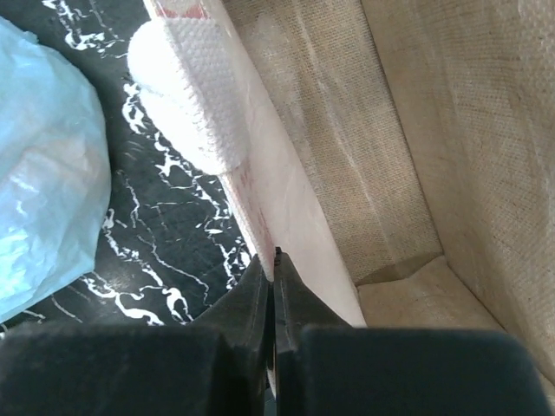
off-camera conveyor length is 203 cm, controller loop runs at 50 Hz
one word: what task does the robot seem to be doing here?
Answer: Packing
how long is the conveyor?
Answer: 203 cm
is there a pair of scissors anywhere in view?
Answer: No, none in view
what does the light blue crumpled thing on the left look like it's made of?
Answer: Thin plastic
How far are the surface at column 427, row 220 and the surface at column 60, row 293 from each other?
Answer: 38.0 centimeters.
